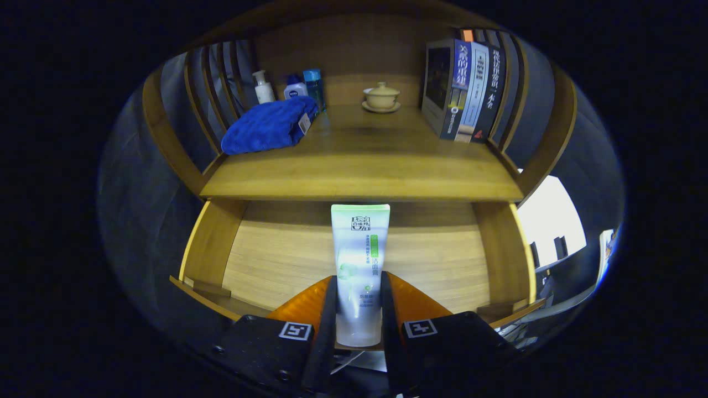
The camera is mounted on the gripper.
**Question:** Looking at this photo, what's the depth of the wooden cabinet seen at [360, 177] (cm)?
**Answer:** 25.2 centimeters.

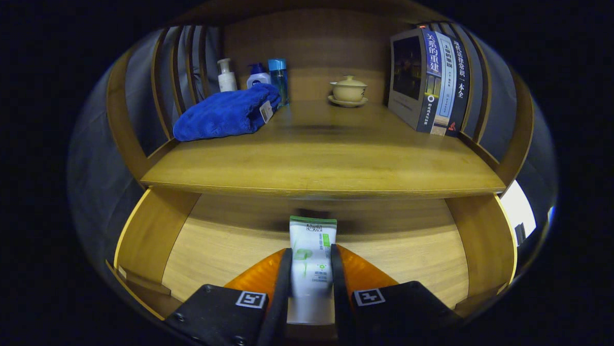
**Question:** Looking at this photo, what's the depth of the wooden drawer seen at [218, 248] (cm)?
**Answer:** 22.1 centimeters.

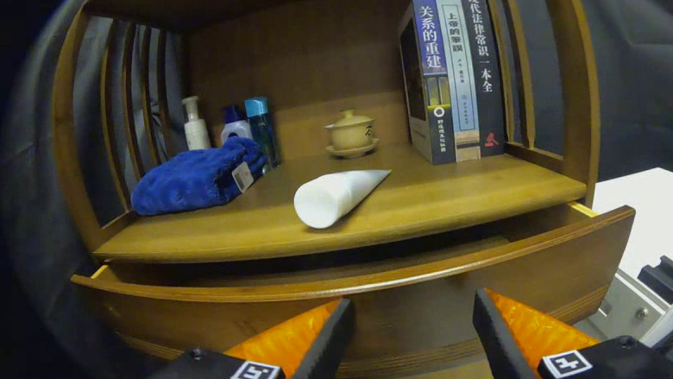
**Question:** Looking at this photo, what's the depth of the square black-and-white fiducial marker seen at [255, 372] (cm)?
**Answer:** 7.0 centimeters.

